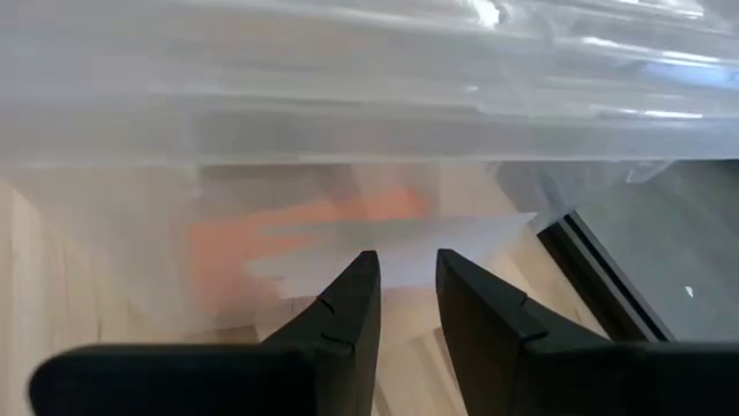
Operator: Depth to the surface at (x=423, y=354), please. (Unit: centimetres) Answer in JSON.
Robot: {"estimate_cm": 18.6}
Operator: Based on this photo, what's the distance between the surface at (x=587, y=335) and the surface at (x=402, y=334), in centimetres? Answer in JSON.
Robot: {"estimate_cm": 13.6}
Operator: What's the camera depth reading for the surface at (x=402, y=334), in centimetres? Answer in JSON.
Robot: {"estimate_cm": 18.9}
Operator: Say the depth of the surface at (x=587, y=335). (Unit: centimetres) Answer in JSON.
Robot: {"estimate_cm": 6.1}
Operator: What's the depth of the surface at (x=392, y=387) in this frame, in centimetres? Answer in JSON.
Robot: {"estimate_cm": 17.3}
